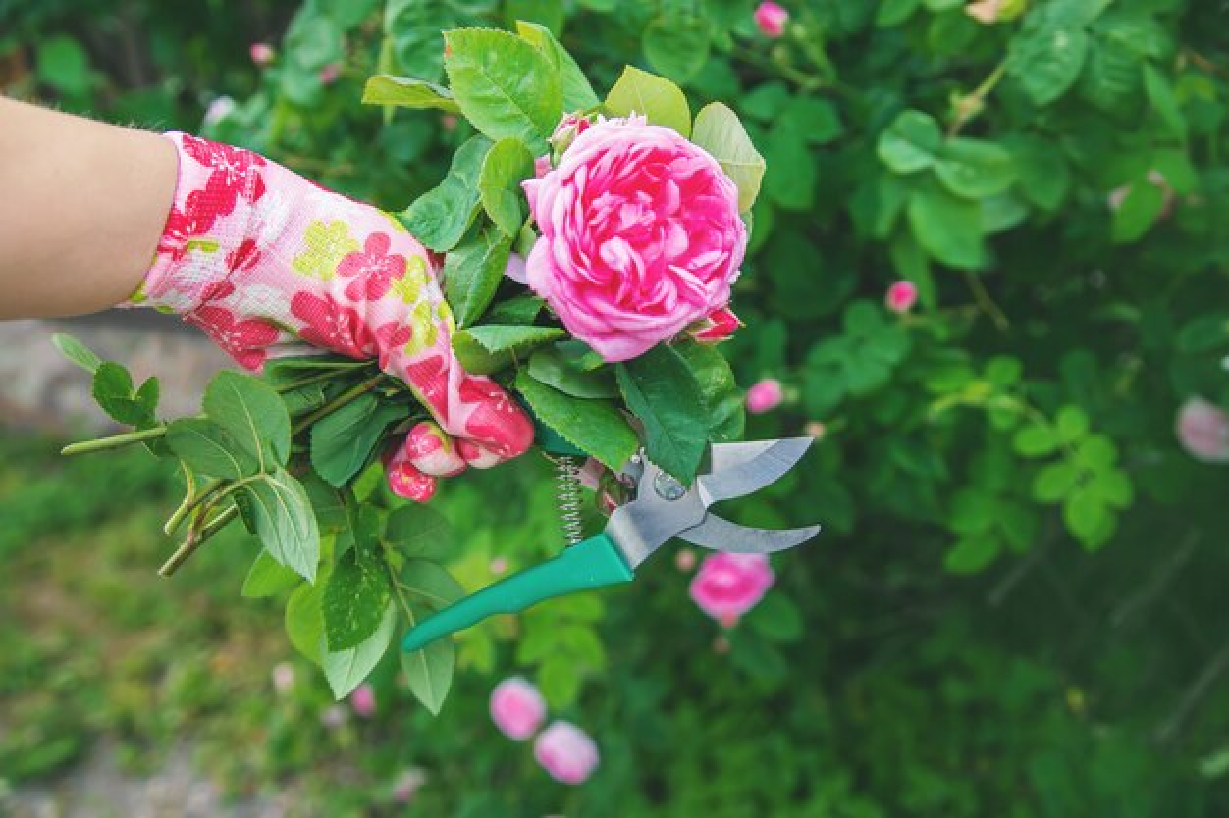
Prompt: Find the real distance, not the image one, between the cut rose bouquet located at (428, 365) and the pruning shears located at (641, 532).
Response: approx. 11.9 cm

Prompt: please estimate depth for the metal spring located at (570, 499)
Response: approx. 89.3 cm

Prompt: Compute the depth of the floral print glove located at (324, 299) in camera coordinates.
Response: approx. 88.5 cm

